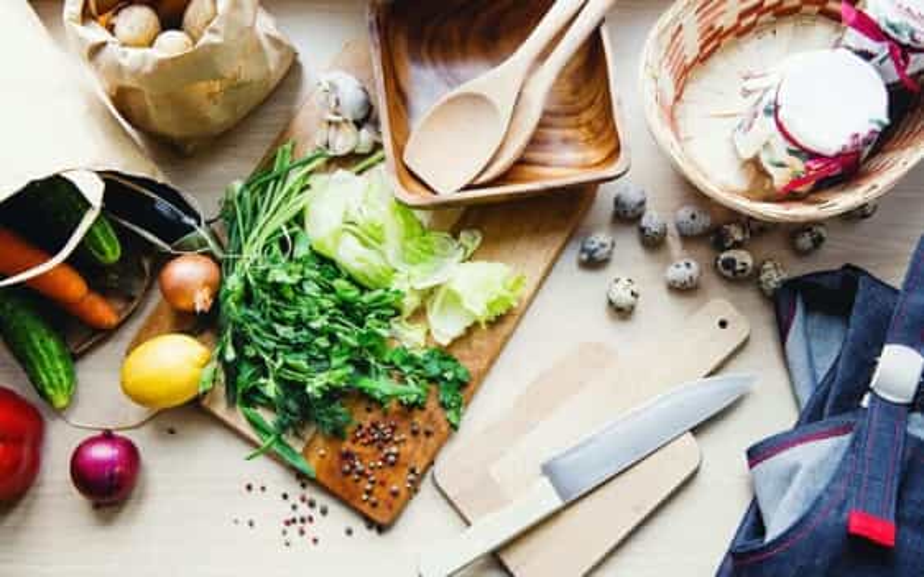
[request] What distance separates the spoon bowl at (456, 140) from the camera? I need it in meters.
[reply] ~1.43 metres
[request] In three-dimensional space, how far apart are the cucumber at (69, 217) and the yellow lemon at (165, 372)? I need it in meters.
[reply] ~0.16 metres
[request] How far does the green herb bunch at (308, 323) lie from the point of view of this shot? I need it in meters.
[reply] ~1.40 metres
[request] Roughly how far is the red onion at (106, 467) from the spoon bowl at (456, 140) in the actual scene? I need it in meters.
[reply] ~0.41 metres
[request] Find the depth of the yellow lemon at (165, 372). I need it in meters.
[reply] ~1.39 metres
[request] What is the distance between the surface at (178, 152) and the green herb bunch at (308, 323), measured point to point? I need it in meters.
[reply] ~0.22 metres
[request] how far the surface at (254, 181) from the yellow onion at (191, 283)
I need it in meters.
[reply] ~0.11 metres
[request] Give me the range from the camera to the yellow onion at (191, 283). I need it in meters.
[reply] ~1.41 metres
